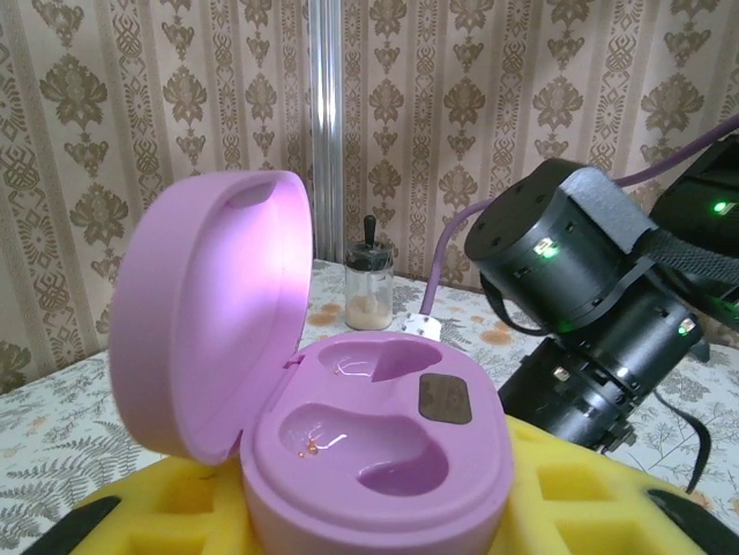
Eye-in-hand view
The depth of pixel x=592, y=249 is 0.201 meters.
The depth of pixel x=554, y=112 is 0.647 meters.
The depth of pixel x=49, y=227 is 0.484 meters.
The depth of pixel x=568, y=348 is 0.233 meters.
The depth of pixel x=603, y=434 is 0.222 meters.
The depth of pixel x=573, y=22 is 0.603 meters.
